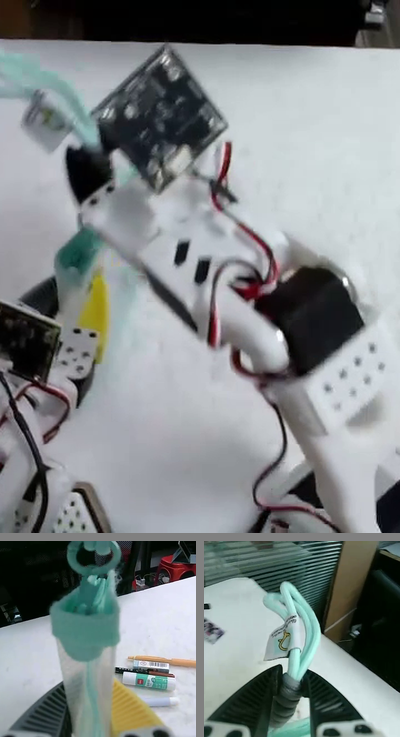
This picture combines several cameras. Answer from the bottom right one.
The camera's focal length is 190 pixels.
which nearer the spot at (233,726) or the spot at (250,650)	The spot at (233,726).
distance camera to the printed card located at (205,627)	19.5 inches.
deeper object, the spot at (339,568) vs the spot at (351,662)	The spot at (339,568).
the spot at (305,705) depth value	16.8 inches.
